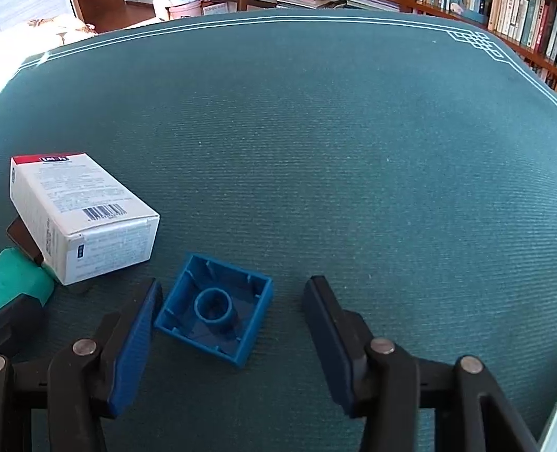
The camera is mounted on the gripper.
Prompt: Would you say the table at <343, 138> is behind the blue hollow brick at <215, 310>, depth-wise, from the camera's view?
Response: Yep

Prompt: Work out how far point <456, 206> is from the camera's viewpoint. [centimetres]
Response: 14.8

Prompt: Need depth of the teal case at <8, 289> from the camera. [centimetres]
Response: 10.5

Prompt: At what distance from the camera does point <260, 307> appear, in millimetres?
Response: 104

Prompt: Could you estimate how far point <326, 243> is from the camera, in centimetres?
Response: 13.9

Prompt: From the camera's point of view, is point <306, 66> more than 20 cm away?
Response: Yep

